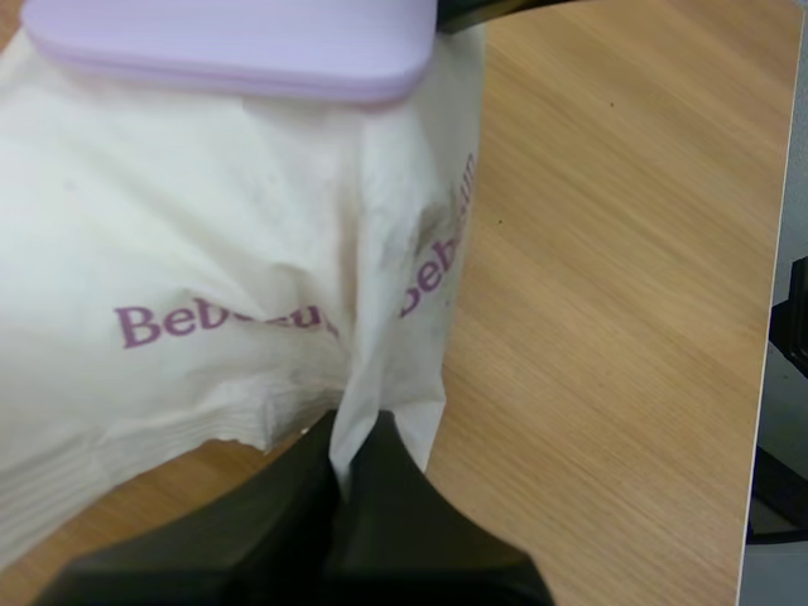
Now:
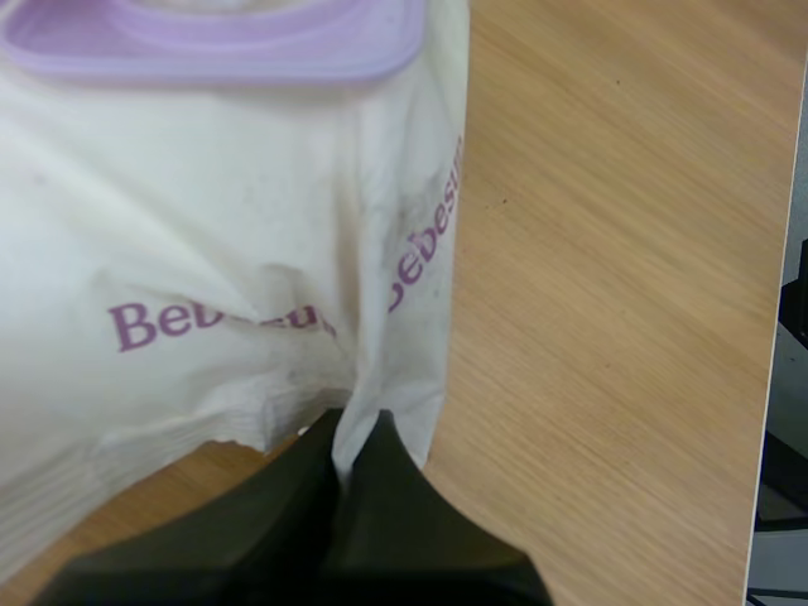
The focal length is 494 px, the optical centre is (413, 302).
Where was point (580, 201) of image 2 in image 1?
[574, 222]
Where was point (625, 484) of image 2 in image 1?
[617, 503]
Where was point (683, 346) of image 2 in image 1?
[675, 366]
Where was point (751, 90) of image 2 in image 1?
[741, 114]
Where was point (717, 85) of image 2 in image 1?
[708, 108]
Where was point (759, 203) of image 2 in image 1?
[749, 225]
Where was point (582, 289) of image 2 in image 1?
[576, 309]
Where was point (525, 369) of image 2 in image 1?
[519, 388]
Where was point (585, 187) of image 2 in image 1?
[579, 208]
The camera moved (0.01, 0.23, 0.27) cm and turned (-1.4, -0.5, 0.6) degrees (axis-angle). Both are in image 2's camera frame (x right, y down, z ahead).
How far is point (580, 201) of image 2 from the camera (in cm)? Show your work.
Match in image 1: (574, 222)
Lens distortion: small
Corrected for the turn = (574, 222) rotated by (1.4, 0.5, -0.6) degrees = (579, 208)
Disparity in y = 208 - 201 = 7 px, too small to triangulate
Estimated depth ≈ 22.6 cm
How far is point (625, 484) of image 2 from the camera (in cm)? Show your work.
Match in image 1: (617, 503)
Lens distortion: small
Corrected for the turn = (617, 503) rotated by (1.4, 0.5, -0.6) degrees = (622, 488)
Disparity in y = 488 - 484 = 4 px, too small to triangulate
Estimated depth ≈ 16.7 cm
